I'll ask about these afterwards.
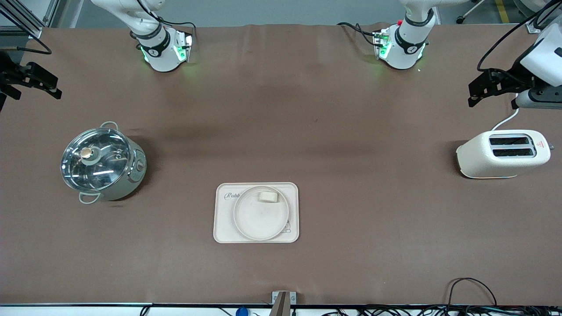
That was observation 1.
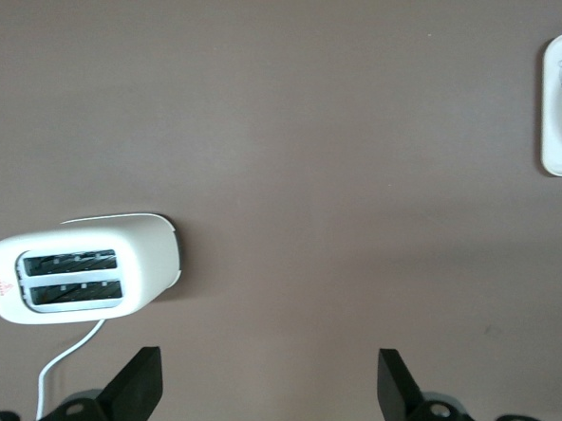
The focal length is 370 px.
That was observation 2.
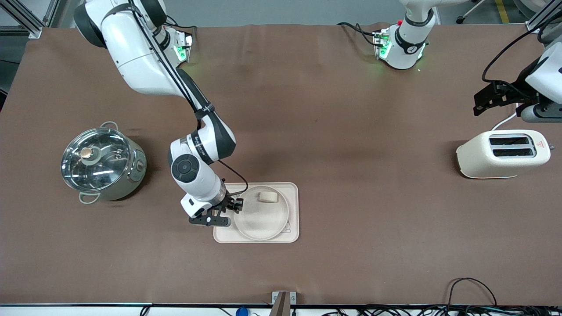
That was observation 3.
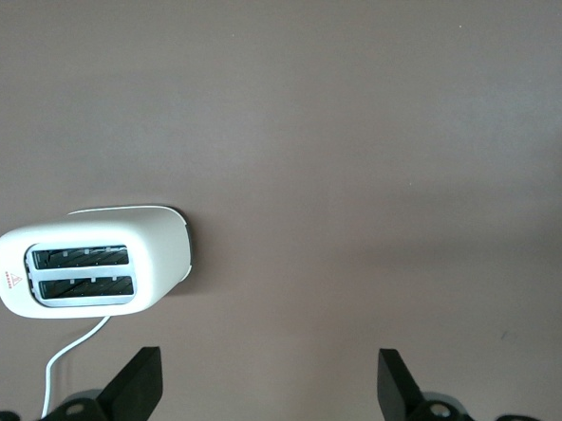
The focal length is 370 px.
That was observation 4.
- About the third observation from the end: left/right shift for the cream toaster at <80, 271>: 284 millimeters left.
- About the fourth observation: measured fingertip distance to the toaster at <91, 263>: 426 millimeters.
